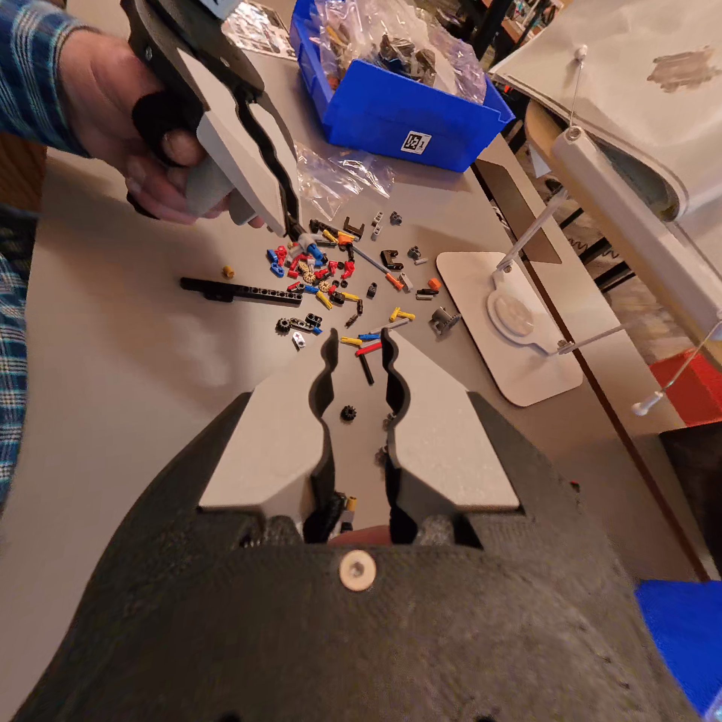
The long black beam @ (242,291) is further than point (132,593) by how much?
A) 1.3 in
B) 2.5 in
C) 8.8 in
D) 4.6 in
C
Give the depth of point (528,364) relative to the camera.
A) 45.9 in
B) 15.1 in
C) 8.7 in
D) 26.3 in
B
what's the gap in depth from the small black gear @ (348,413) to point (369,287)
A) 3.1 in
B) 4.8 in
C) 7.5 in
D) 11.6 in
A
